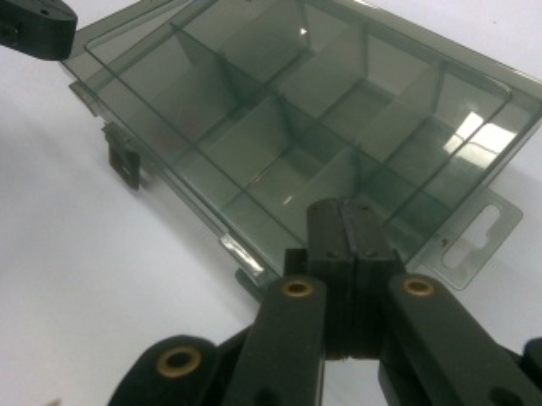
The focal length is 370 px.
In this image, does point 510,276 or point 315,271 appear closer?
point 315,271

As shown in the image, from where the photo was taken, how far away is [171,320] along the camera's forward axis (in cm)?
18.3

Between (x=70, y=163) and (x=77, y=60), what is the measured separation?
2.63 inches

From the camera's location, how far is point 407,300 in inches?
2.51

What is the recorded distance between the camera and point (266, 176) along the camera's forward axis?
0.673ft

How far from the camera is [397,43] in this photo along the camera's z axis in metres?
0.186

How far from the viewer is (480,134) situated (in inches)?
5.77

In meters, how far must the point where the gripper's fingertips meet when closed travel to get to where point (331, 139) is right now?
0.070

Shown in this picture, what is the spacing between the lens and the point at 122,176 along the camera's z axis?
218 millimetres

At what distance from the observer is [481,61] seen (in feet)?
0.524

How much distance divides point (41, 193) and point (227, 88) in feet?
0.437

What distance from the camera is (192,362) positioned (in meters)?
0.054

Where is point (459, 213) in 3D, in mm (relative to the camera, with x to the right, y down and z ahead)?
(72, 4, 135)

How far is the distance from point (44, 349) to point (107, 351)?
0.034 metres

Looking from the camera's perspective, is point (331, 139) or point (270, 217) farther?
point (331, 139)

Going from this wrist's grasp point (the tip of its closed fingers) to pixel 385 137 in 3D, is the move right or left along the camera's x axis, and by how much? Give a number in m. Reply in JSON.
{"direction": "right", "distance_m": 0.030}

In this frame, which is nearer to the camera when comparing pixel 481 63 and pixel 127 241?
pixel 481 63

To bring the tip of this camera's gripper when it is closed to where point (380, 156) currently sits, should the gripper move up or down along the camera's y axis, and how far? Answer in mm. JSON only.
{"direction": "up", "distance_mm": 26}

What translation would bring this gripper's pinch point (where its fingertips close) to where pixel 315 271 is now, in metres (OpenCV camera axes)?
(-0.010, 0.008, -0.034)

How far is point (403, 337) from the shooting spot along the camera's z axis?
0.059m

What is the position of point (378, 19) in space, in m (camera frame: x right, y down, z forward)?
(0.056, -0.095, 0.186)

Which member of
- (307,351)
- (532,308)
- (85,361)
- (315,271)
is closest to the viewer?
(307,351)

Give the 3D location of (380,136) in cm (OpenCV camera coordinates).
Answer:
(4.7, -2.9, 15.6)

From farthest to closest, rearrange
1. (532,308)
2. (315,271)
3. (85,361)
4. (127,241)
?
(127,241)
(85,361)
(532,308)
(315,271)

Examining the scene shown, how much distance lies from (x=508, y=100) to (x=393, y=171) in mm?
61

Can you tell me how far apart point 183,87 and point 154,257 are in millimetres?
92

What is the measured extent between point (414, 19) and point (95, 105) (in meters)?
0.204
